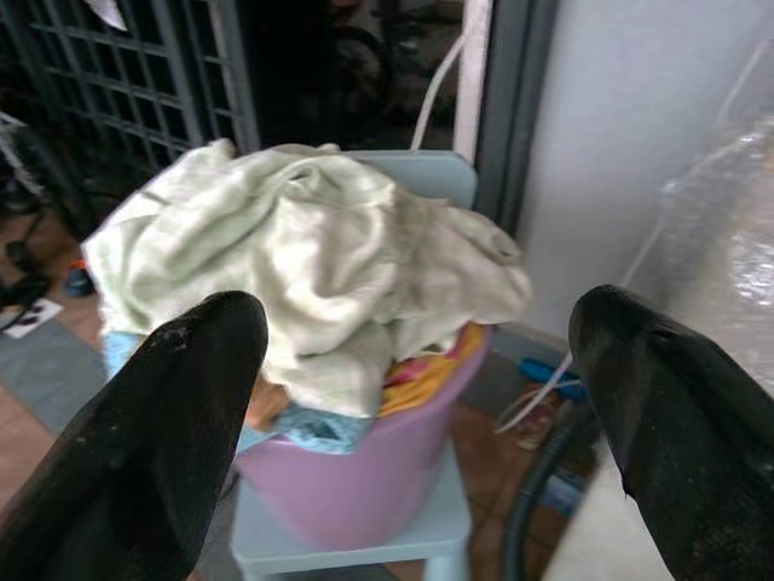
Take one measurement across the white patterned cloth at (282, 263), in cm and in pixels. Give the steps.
Actual span ≈ 28.9 cm
Opposite edges: (124, 203), (457, 329)
Apparent span = sqrt((457 - 124)^2 + (329 - 203)^2) = 356 px
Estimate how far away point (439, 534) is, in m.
0.64
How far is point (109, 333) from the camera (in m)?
0.38
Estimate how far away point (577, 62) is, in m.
0.81
